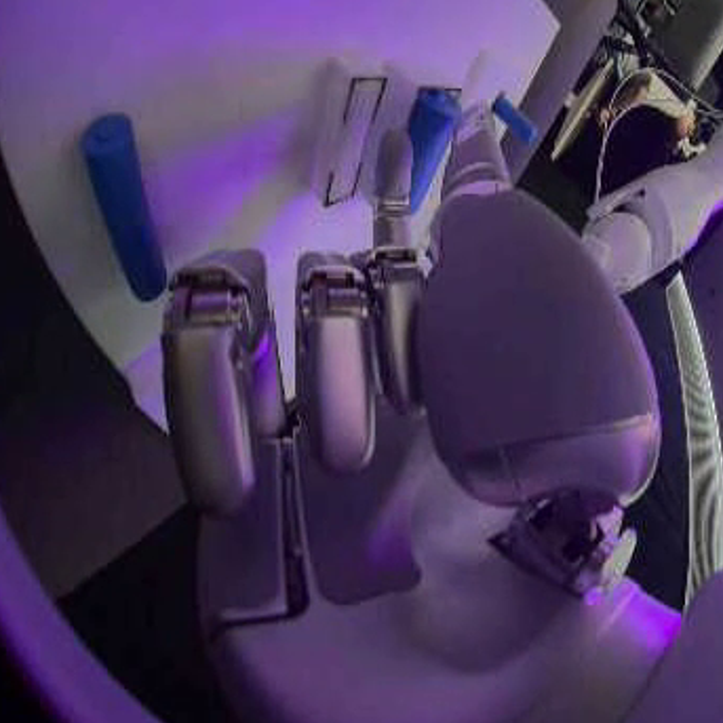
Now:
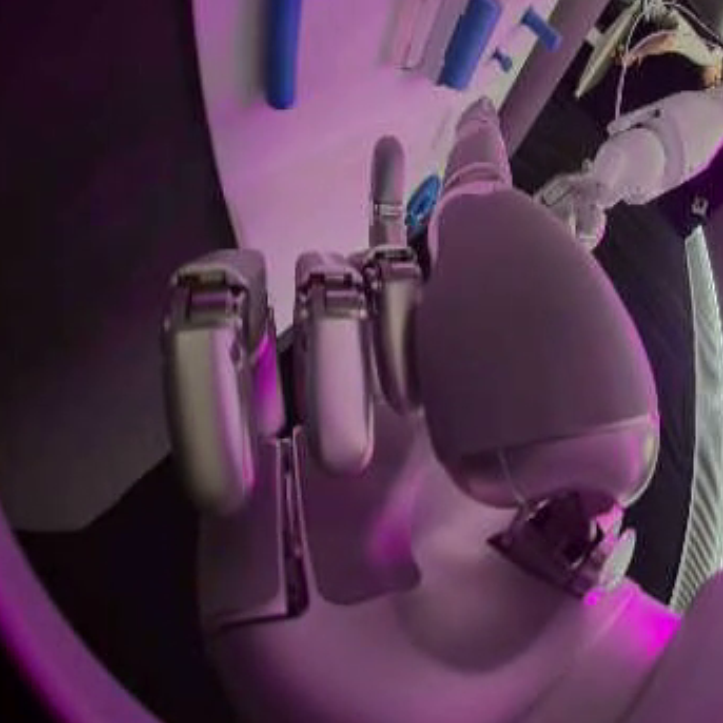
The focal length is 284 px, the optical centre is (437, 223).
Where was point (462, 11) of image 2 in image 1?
[404, 123]
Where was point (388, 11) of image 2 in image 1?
[300, 136]
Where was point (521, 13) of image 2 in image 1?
[490, 101]
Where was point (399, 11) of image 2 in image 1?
[317, 132]
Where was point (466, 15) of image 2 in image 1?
[410, 127]
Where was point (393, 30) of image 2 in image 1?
[311, 157]
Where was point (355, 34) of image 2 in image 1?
[253, 174]
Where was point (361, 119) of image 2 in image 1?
[285, 258]
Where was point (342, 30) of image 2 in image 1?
[232, 173]
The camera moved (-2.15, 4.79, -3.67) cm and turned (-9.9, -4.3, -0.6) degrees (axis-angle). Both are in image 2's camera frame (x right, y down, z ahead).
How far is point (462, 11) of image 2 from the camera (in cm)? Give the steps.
In image 1: (404, 123)
Lens distortion: too large to triangulate
Estimated depth: about 16.4 cm
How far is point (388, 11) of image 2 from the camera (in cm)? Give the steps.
In image 1: (300, 136)
Lens distortion: too large to triangulate
Estimated depth: about 14.3 cm
